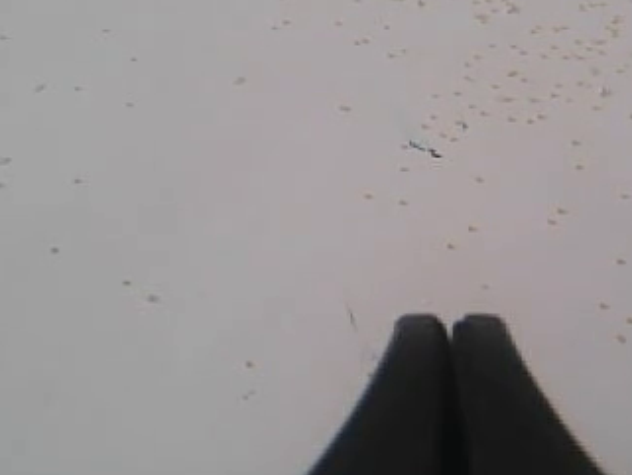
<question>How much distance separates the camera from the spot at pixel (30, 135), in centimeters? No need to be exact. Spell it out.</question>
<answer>thirty-seven centimetres</answer>
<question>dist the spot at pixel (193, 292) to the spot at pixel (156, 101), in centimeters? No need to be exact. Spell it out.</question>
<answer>nine centimetres</answer>
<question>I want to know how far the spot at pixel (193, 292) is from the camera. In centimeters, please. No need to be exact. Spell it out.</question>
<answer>thirty centimetres</answer>
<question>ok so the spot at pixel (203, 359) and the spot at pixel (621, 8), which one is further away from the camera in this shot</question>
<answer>the spot at pixel (621, 8)</answer>
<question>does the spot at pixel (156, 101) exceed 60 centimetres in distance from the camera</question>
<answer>no</answer>
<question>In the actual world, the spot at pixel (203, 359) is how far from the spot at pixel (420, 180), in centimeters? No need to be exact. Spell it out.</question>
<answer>nine centimetres</answer>
